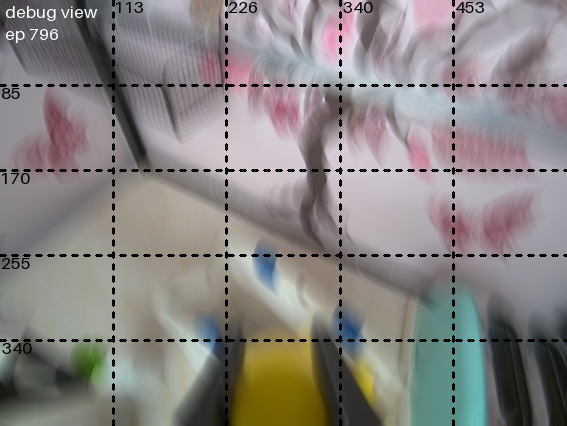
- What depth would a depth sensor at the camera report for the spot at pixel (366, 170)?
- Close to 0.523 m.
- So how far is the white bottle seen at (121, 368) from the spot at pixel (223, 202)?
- 0.456 m
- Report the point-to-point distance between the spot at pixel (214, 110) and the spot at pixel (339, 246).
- 0.482 m or so.
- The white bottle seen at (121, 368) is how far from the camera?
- Roughly 0.338 m from the viewpoint.
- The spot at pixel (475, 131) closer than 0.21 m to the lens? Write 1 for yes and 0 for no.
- 0
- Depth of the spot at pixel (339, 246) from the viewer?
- I'd estimate 0.707 m.
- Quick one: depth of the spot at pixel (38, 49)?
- I'd estimate 0.457 m.
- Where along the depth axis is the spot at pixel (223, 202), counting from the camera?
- Around 0.726 m.
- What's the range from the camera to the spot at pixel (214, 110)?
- I'd say 0.574 m.
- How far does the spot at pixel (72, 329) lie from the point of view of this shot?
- About 0.489 m.
